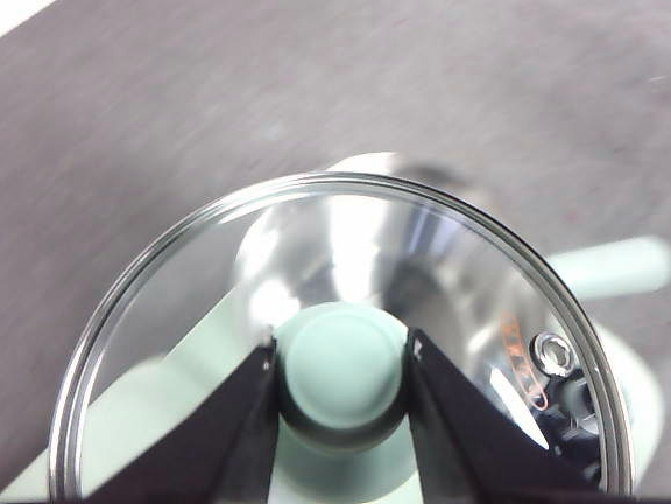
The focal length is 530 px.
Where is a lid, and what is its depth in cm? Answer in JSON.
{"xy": [309, 259], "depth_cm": 17.2}
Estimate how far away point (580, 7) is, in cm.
56.1
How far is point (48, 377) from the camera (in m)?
0.368
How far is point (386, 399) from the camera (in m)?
0.108
